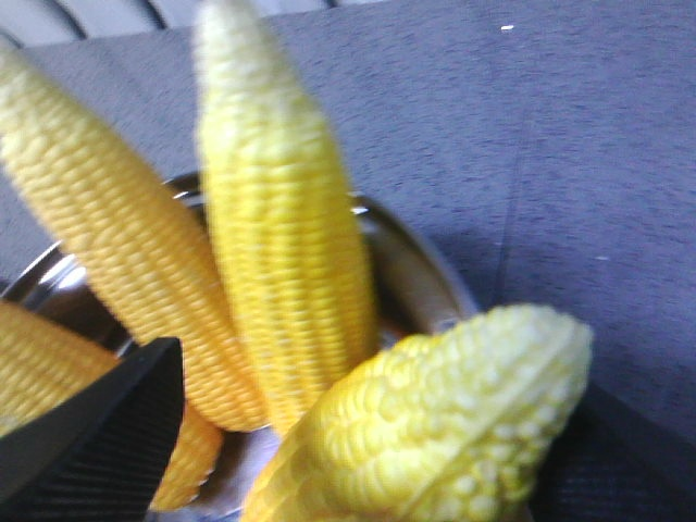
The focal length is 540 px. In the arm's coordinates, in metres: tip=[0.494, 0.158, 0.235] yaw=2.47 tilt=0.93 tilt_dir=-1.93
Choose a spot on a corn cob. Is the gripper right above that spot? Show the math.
Corn cob: at (290, 256)
Where the gripper would land: (348, 381)
Offset right in the image ≈ -0.020 m
Offset up in the image ≈ 0.039 m
Image right, in the arm's axes = (cos(yaw), sin(yaw)) = (cos(2.47), sin(2.47)) = (-0.783, 0.622)
Image up, in the arm's axes = (-sin(yaw), cos(yaw)) = (-0.622, -0.783)
Move = offset right · image right + offset up · image up = -0.020 · (-0.783, 0.622) + 0.039 · (-0.622, -0.783) = (-0.009, -0.043) m
Goal = tip + move = (0.494, 0.158) + (-0.009, -0.043) = (0.485, 0.115) m
Distance to move = √((-0.009)² + (-0.043)²) = 0.044 m
Lined up (within 0.02 m)? 0.044 ≥ 0.02, so no
